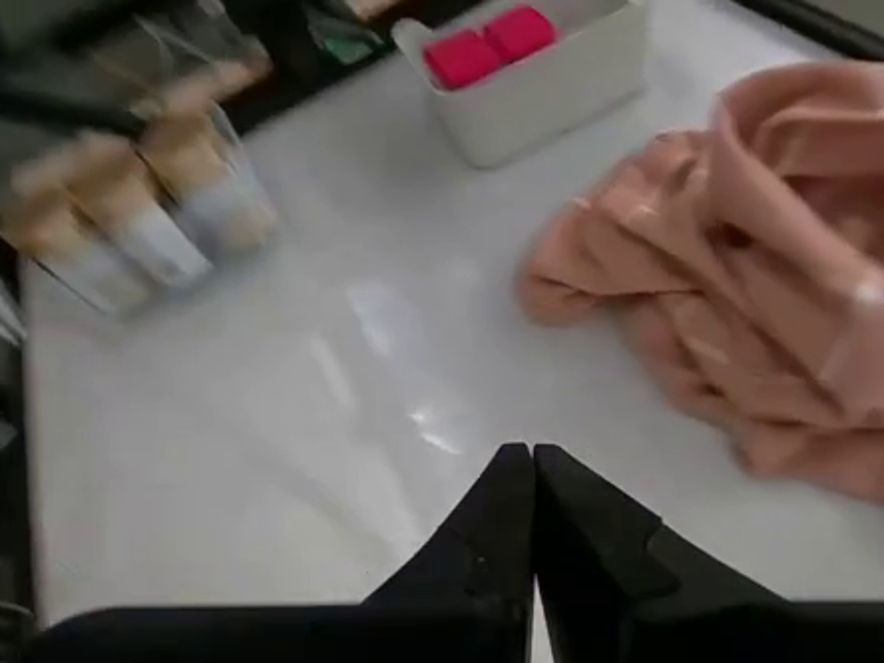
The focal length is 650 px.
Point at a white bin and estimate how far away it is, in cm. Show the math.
Position in the image: (548, 90)
Edge pixels: (430, 96), (643, 64)
Size in pixels = √((643 − 430)² + (96 − 64)²) = 215 px
True size ≈ 18.1 cm
Distance = focal length × true size / size in pixels = 650 × 18.1 / 215 = 54.7 cm
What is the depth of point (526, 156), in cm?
55.2
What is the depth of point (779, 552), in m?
0.335
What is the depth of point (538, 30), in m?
0.502
